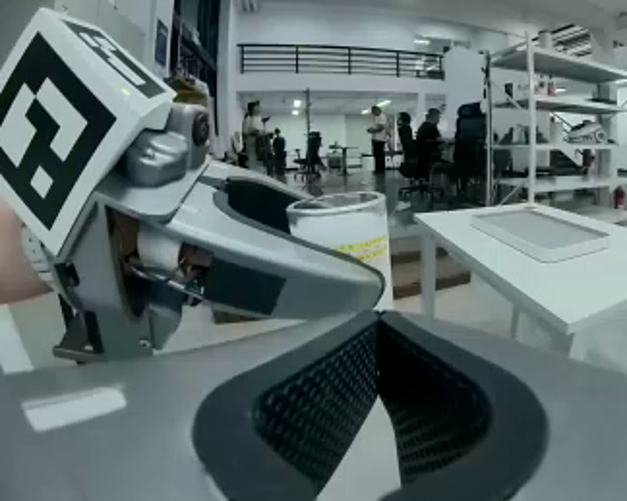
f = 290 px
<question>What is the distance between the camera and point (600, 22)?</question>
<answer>168.4 cm.</answer>
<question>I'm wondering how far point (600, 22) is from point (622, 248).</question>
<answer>390.0 cm.</answer>
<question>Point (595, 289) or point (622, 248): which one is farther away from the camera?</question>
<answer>Point (622, 248).</answer>
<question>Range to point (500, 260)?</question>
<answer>57.8 cm.</answer>
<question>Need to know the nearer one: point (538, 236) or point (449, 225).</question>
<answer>Point (538, 236).</answer>
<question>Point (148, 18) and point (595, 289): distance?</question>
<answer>351.9 cm.</answer>
